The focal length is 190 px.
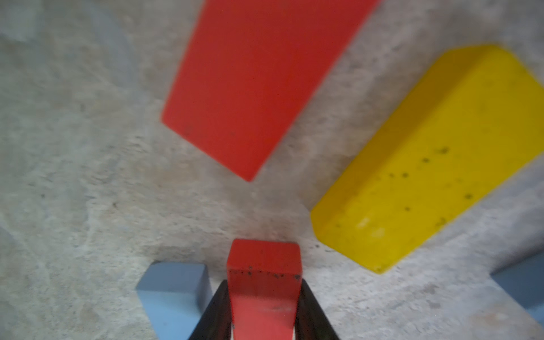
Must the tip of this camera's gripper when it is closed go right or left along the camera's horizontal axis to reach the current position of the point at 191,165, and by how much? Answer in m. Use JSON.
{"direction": "left", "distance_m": 0.026}

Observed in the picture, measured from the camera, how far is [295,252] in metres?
0.077

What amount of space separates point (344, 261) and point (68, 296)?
0.157 metres

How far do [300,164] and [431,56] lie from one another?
4.3 centimetres

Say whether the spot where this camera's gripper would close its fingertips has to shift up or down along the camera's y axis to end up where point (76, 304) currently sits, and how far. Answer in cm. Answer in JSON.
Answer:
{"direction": "down", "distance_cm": 2.1}

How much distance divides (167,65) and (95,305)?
0.454 ft

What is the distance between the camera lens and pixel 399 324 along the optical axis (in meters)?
0.100

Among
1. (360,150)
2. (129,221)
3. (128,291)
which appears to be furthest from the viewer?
(128,291)

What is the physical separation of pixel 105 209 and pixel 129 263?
0.099ft

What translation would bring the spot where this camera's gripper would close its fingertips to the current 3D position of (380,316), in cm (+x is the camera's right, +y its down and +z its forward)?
(6.1, 1.7, 0.3)

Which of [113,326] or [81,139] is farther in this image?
[113,326]

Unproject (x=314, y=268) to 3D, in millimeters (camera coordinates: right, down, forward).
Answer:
(23, 38, 86)

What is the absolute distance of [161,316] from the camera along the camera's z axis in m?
0.088

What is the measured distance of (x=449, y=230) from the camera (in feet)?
0.239

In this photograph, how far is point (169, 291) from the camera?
0.269 ft

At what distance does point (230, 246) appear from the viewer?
0.084 m

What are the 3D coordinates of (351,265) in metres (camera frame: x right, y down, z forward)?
(0.038, 0.036, 0.083)

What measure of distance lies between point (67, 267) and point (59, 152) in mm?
66

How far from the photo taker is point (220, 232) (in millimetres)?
80

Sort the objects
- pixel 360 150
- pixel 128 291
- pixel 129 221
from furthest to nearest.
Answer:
pixel 128 291
pixel 129 221
pixel 360 150

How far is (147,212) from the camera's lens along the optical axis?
79 millimetres

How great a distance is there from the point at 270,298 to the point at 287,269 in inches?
0.55

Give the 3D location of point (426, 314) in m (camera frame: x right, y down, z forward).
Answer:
(0.081, 0.063, 0.094)

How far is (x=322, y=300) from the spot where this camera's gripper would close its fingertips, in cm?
3.0

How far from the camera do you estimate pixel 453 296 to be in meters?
0.087

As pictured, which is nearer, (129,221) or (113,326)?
(129,221)

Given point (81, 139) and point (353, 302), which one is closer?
point (81, 139)
